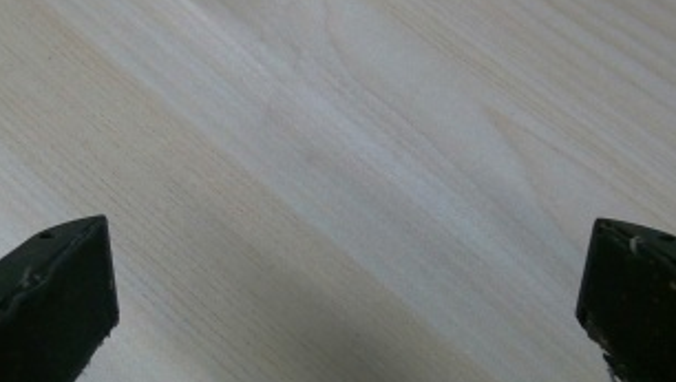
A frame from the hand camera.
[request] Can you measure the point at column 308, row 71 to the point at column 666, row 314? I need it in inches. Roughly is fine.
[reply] 5 inches
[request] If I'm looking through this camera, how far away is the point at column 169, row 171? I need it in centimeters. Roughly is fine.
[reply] 15 centimeters
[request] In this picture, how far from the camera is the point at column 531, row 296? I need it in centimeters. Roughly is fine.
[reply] 15 centimeters
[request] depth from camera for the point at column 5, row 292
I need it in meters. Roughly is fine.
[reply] 0.06 meters
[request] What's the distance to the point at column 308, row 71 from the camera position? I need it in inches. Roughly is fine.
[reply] 7 inches
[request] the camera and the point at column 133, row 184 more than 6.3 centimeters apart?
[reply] Yep
